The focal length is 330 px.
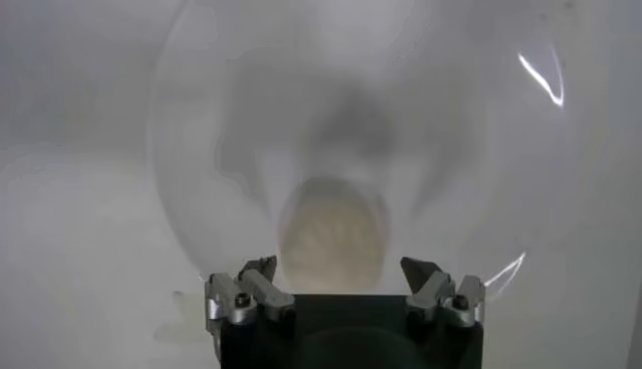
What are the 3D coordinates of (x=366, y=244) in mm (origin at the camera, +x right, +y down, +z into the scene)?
(35, 46, 275)

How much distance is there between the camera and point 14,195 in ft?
0.796

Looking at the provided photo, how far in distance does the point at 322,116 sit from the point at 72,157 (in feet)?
0.624

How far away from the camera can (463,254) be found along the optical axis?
290 mm

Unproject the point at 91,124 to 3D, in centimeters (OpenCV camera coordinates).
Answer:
(-17.4, -4.7, 24.6)

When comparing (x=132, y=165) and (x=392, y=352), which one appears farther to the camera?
(x=132, y=165)

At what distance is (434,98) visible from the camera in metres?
0.275

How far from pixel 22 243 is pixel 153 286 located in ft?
0.324

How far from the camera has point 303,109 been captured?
263mm

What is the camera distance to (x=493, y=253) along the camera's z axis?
0.293m

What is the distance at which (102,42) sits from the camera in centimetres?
24.2

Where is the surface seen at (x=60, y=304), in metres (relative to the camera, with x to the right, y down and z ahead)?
(-0.203, 0.089, 0.253)

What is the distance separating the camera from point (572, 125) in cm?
29.8

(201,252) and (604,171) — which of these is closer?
(201,252)

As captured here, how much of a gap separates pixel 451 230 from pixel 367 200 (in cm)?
8.0

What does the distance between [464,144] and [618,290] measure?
211 millimetres

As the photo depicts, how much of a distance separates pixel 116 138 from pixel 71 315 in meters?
0.141

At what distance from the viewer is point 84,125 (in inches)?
9.65

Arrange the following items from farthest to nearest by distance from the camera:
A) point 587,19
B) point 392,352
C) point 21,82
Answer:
point 587,19 → point 21,82 → point 392,352

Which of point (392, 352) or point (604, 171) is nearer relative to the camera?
point (392, 352)

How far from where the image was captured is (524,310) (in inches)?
11.94

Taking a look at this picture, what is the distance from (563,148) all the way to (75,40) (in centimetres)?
40.8

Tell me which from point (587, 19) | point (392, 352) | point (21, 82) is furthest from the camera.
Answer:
point (587, 19)
